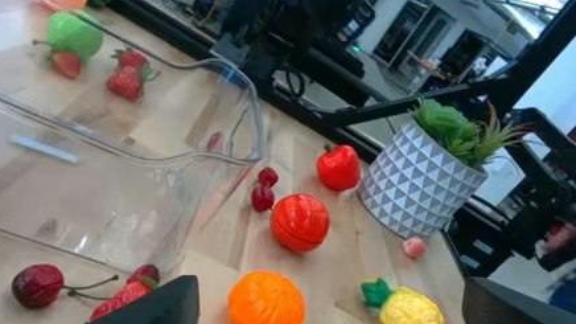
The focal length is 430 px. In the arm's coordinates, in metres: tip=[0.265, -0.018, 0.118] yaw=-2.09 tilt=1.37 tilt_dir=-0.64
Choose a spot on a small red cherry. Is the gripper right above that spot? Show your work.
Small red cherry: at (262, 197)
Going straight down, the gripper lands: below the picture
Offset right in the picture ≈ 0.019 m
Offset up in the picture ≈ 0.215 m
Picture right, in the arm's axes = (cos(yaw), sin(yaw)) = (cos(-2.09), sin(-2.09)) = (-0.496, -0.868)
Picture up, in the arm's axes = (-sin(yaw), cos(yaw)) = (0.868, -0.496)
Move = offset right × picture right + offset up × picture up = 0.019 × (-0.496, -0.868) + 0.215 × (0.868, -0.496) = (0.177, -0.123) m
Target = tip + move = (0.265, -0.018) + (0.177, -0.123) = (0.442, -0.141) m
Distance to move = √(0.177² + (-0.123)²) = 0.216 m
Lined up (within 0.02 m)? 0.216 ≥ 0.02, so no
